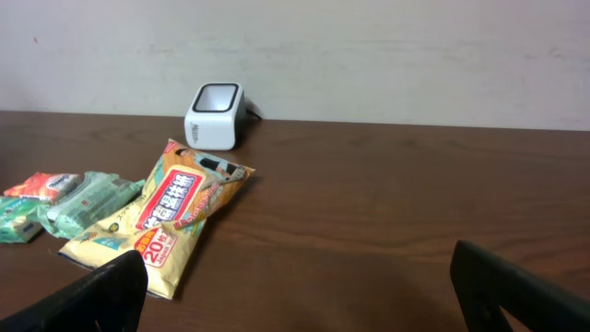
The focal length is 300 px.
1. Give me the range from the camera to point (x=389, y=46). Answer in m. Return JSON.
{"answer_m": 0.514}
2. What's the camera depth reading for point (x=340, y=74), in m? Return JSON.
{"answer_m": 0.554}
3. Give me the range from the camera to point (x=17, y=291). Answer in m. Return JSON.
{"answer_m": 0.287}
4. Point (x=132, y=289) or point (x=157, y=148): which one is nearer the camera? Return JSON.
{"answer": "point (x=132, y=289)"}
5. What depth does the camera see point (x=131, y=50) at, in m? Return JSON.
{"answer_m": 0.606}
6. i need the depth for point (x=587, y=139)
Answer in m. Return JSON.
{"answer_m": 0.499}
7. Give the 3D distance separating point (x=587, y=139) and point (x=340, y=74). Answer in m. Return JSON.
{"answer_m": 0.430}
